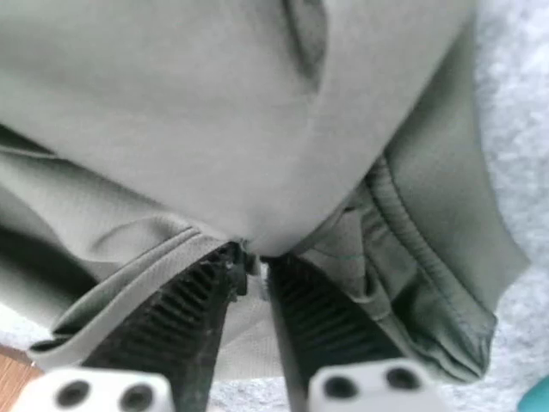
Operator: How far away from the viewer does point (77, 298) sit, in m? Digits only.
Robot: 0.145
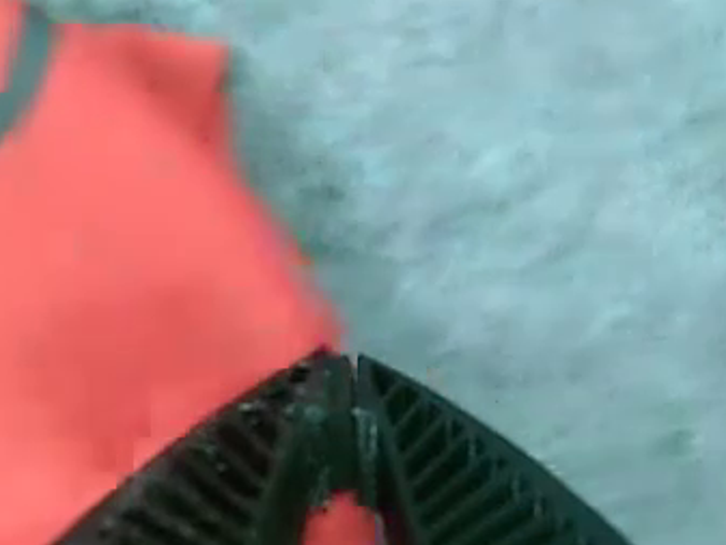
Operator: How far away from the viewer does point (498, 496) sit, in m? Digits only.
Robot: 0.105
